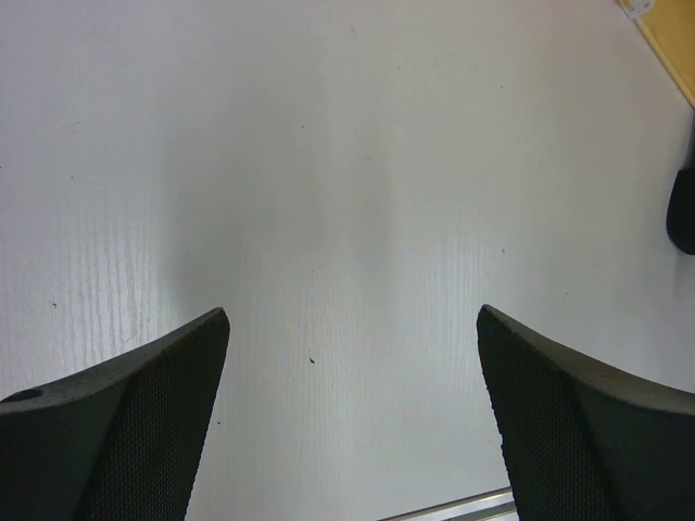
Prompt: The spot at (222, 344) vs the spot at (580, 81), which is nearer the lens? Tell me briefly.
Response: The spot at (222, 344), it seems.

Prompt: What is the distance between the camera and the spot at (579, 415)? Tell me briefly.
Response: Its depth is about 8.1 cm.

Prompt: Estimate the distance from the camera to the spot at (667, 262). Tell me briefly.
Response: The spot at (667, 262) sits about 43.8 cm away.

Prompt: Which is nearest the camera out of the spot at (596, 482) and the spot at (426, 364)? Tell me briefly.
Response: That's the spot at (596, 482).

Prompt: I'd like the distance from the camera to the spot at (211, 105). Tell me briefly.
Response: Roughly 27.2 cm from the viewpoint.

